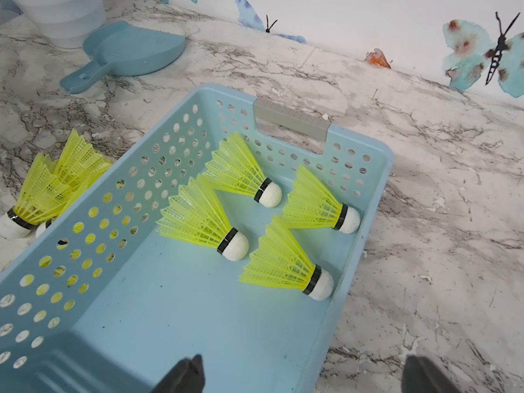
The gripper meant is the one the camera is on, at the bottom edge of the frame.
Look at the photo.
The side offset from the fingertips to the shuttlecock @ (279, 266) works out to 1.4 centimetres left.
The light blue storage box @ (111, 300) appears at a camera distance of 26.7 centimetres.
Counting only the direction the gripper points, the shuttlecock @ (279, 266) is ahead of the jaw tips by 14.2 centimetres.
The lateral shift required before the jaws line up with the light blue storage box is 16.5 centimetres left.
